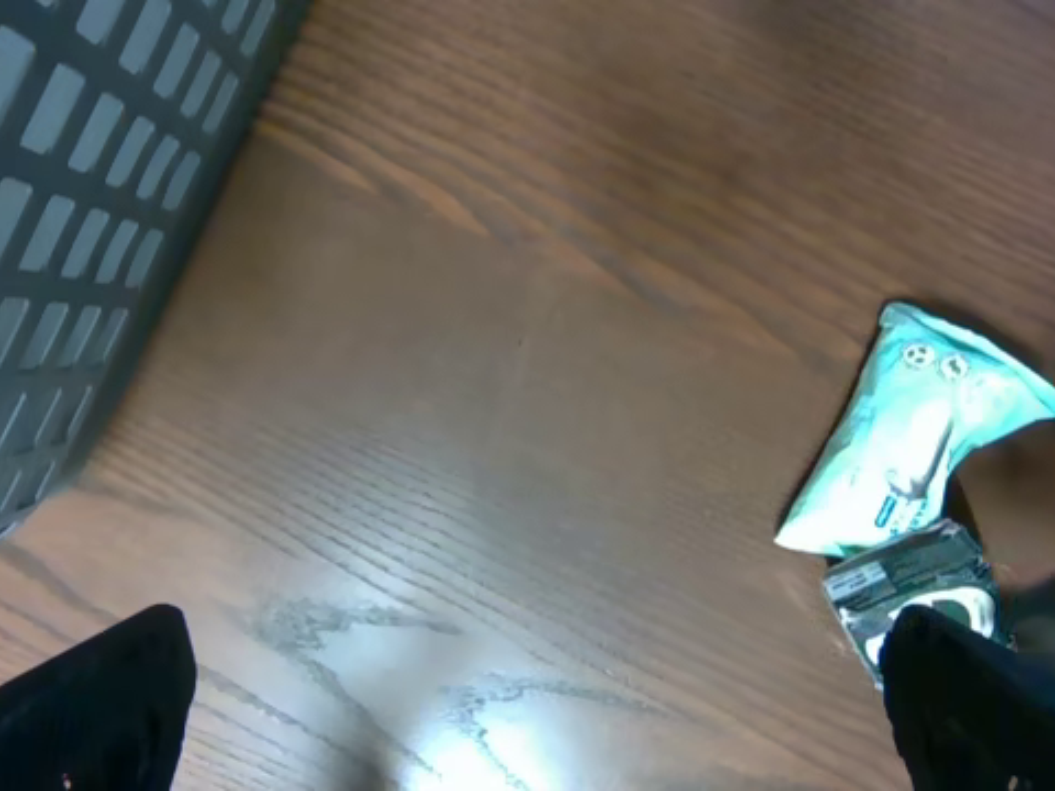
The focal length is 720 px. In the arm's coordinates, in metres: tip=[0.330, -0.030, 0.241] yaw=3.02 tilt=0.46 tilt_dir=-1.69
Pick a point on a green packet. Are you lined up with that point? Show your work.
Green packet: at (948, 396)
Going straight down, the gripper lands at: (527, 470)
Offset right in the picture ≈ 0.183 m
Offset up in the picture ≈ 0.037 m
Picture right, in the arm's axes = (cos(yaw), sin(yaw)) = (cos(3.02), sin(3.02)) = (-0.993, 0.121)
Picture up, in the arm's axes = (-sin(yaw), cos(yaw)) = (-0.121, -0.993)
Move = offset right × picture right + offset up × picture up = 0.183 × (-0.993, 0.121) + 0.037 × (-0.121, -0.993) = (-0.186, -0.015) m
Goal = tip + move = (0.330, -0.030) + (-0.186, -0.015) = (0.144, -0.045) m
Distance to move = √((-0.186)² + (-0.015)²) = 0.187 m
Lined up (within 0.02 m)? 0.187 ≥ 0.02, so no
